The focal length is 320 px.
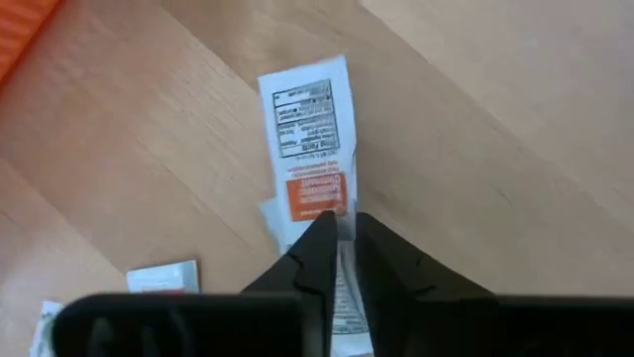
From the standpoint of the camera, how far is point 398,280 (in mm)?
69

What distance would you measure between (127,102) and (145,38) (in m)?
0.026

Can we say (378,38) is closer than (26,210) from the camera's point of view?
Yes

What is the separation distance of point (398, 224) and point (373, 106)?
42 mm

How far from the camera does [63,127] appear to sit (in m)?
0.130

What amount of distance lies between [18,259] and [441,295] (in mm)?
169

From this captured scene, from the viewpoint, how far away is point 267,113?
11.7 cm

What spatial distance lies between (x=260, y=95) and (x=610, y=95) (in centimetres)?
11.6

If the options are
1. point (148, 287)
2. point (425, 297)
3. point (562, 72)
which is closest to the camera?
point (425, 297)

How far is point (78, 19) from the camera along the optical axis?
127mm

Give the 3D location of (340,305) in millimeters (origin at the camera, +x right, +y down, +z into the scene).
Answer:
(9, 45, 114)

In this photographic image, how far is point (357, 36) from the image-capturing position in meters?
0.112

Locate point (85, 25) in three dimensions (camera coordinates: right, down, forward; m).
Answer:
(-0.092, -0.061, 0.127)

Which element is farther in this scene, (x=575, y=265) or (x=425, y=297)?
(x=575, y=265)

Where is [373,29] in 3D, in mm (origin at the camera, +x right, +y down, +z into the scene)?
(20, -52, 111)

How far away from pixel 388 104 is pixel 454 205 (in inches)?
1.62

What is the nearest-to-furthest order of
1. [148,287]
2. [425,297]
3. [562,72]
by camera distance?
[425,297], [562,72], [148,287]

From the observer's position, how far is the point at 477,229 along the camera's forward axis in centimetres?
10.9

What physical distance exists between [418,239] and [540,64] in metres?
0.070

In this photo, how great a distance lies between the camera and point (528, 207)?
0.350 feet

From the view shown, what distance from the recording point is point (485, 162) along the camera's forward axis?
4.24 inches

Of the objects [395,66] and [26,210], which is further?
[26,210]

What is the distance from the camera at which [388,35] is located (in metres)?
0.110
